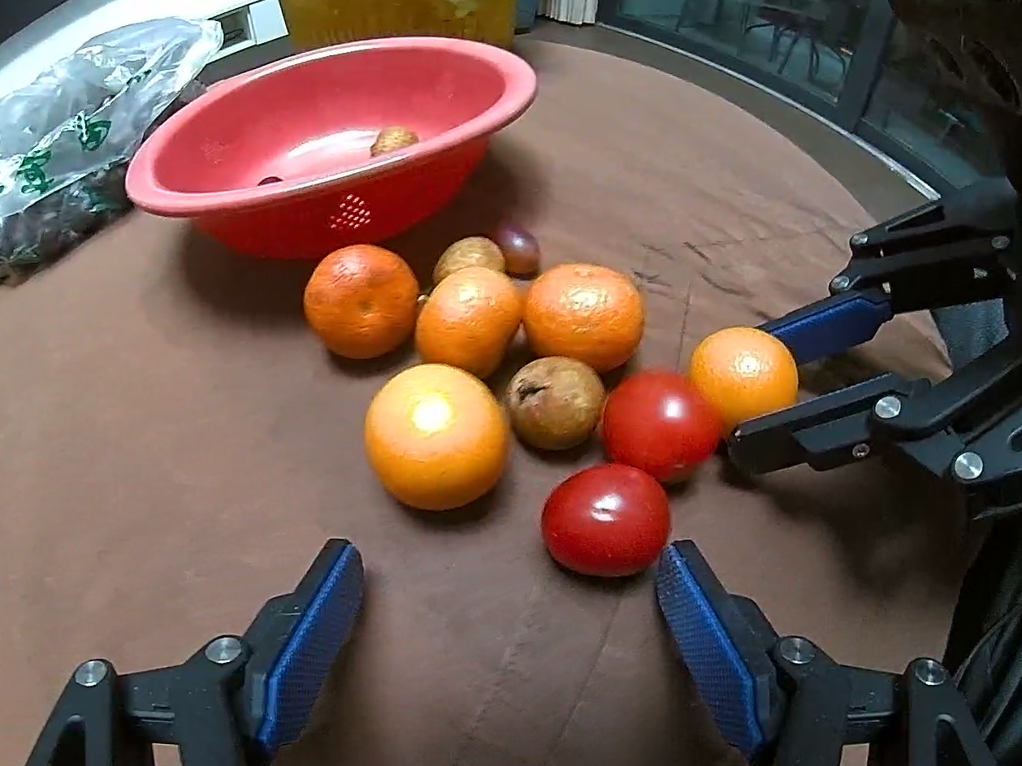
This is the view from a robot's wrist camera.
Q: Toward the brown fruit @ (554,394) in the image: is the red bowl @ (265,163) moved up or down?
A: down
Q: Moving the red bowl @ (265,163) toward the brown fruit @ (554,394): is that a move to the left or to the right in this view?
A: right
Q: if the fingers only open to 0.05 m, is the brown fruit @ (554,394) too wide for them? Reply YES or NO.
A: NO
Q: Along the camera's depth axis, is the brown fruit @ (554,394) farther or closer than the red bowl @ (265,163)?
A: closer
